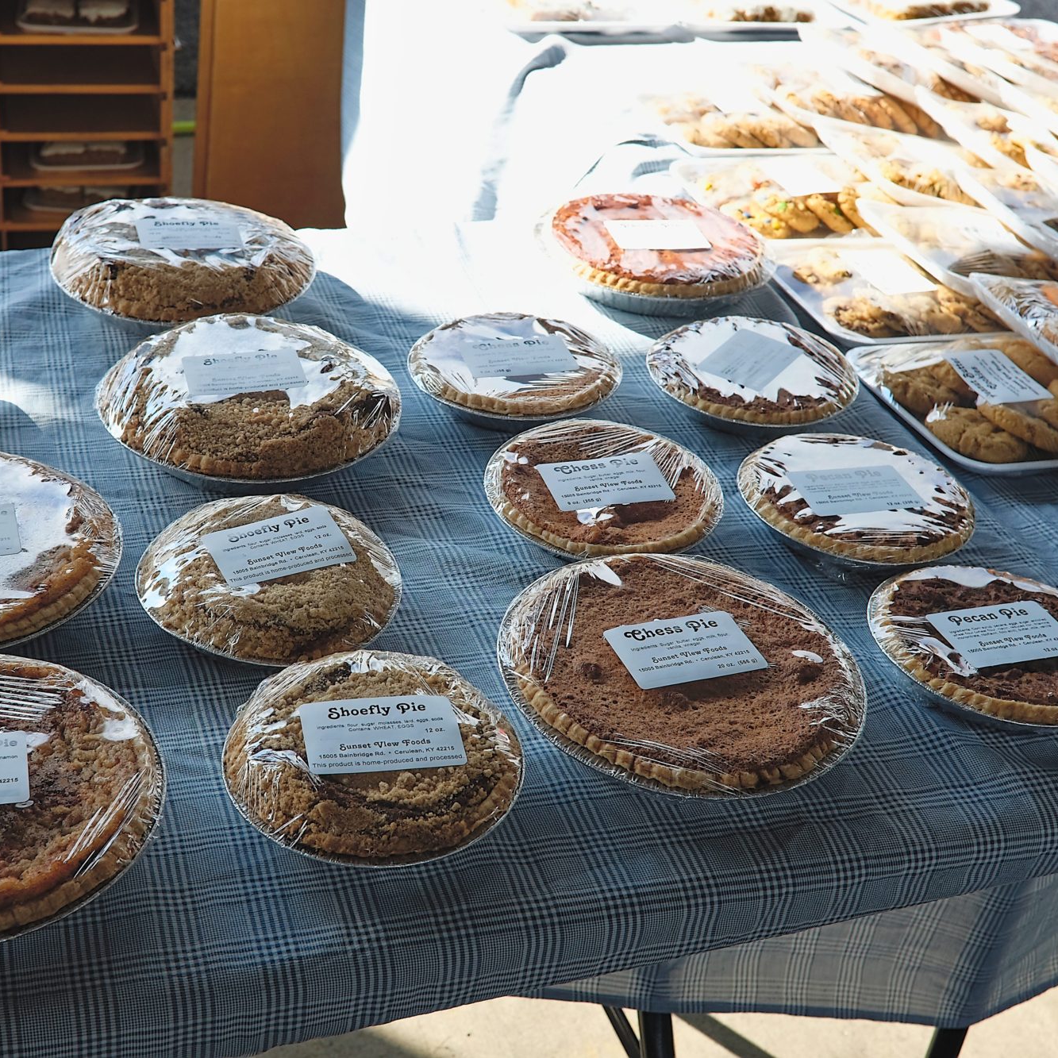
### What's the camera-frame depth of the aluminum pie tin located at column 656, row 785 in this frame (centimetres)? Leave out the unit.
104.3

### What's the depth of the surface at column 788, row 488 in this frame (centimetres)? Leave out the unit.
130.1

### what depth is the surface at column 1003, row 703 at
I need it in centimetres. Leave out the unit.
111.9

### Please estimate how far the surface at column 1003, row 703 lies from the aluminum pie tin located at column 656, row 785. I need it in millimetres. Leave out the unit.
248

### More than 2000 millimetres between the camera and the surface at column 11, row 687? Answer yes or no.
No

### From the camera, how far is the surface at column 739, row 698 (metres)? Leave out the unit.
1.104

